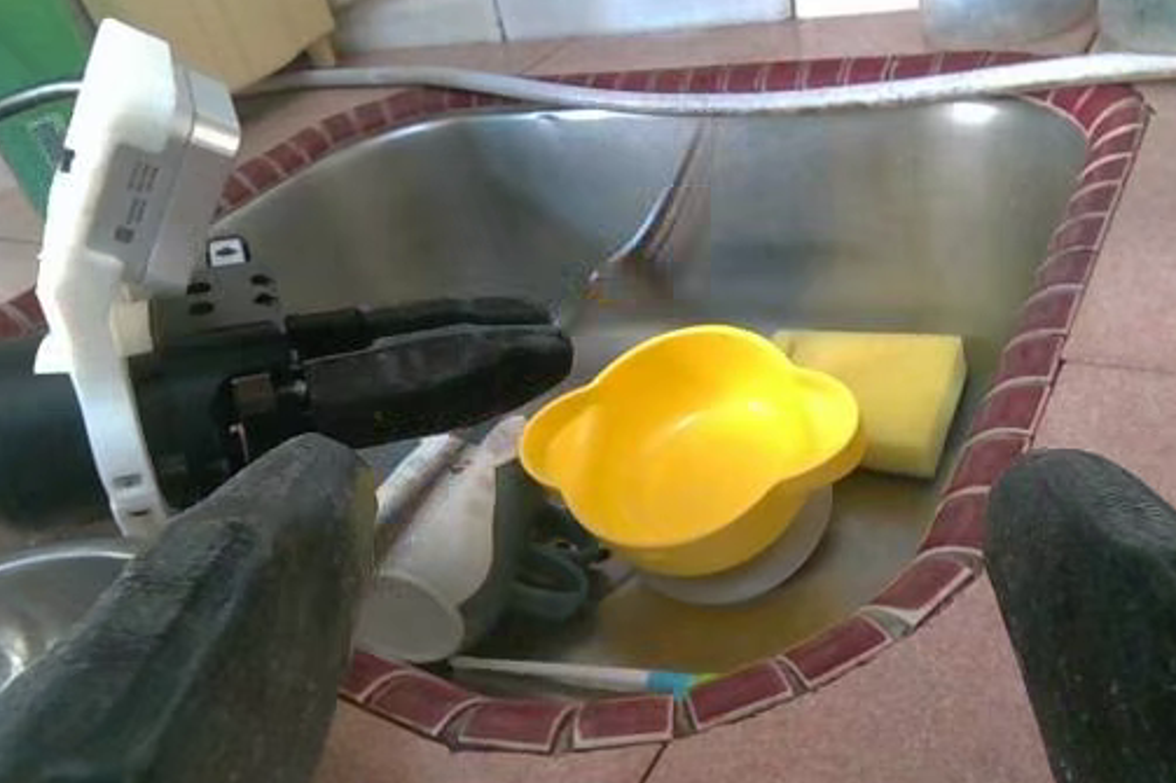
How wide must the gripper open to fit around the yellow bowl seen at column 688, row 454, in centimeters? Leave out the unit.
10.6
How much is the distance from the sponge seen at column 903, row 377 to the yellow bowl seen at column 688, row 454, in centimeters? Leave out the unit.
10.7
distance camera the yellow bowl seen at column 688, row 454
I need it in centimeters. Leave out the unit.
41.0
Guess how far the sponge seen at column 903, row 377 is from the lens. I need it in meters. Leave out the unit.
0.427
